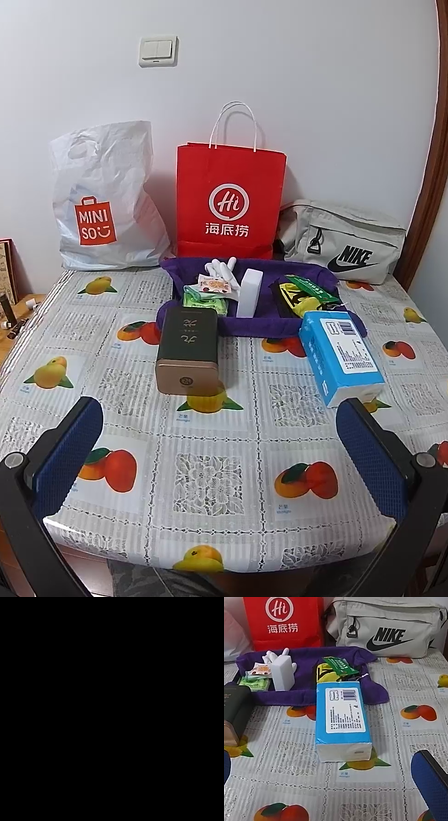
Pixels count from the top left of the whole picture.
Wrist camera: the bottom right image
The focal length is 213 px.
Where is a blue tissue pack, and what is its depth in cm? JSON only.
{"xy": [342, 717], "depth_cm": 35.9}
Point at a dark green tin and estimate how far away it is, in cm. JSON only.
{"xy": [225, 717], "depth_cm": 36.6}
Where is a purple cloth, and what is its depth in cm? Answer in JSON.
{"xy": [303, 693], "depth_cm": 45.7}
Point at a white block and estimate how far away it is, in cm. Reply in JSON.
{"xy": [282, 675], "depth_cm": 47.5}
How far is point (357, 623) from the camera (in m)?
0.59
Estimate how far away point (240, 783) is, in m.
0.32
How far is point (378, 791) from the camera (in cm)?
30.0
